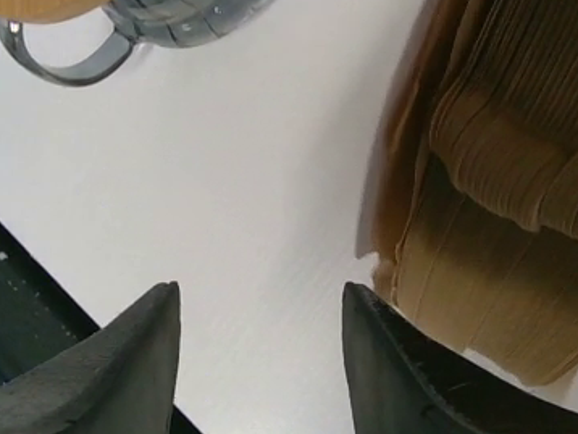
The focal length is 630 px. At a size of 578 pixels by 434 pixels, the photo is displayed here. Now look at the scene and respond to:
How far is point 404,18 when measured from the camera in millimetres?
247

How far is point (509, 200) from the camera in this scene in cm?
13.3

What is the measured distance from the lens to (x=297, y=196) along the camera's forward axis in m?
0.27

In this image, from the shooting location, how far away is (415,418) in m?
0.07

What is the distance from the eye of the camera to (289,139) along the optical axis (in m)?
0.27

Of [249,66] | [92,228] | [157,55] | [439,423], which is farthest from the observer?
[92,228]

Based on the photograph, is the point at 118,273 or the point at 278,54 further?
the point at 118,273

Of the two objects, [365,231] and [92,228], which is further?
[92,228]

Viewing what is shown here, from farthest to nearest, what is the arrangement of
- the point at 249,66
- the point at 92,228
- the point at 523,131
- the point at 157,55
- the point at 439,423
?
the point at 92,228
the point at 157,55
the point at 249,66
the point at 523,131
the point at 439,423

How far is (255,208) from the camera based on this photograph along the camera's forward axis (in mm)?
278

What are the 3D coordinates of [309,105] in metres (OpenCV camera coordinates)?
(0.008, -0.047, 0.266)

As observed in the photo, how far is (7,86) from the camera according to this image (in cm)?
34.5

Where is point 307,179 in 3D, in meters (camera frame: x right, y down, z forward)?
(0.008, -0.016, 0.267)

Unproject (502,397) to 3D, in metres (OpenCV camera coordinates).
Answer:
(0.027, 0.023, 0.082)

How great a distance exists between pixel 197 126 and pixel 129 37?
0.160ft

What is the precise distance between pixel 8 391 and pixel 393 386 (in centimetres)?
5.3

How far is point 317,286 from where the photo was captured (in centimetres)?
26.6

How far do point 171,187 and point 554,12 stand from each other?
20.6 cm

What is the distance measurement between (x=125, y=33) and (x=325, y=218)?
120mm

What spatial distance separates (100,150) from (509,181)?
0.23m

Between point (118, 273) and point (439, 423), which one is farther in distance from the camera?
point (118, 273)

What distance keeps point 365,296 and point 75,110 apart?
0.24m

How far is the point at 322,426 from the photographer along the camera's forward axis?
267mm
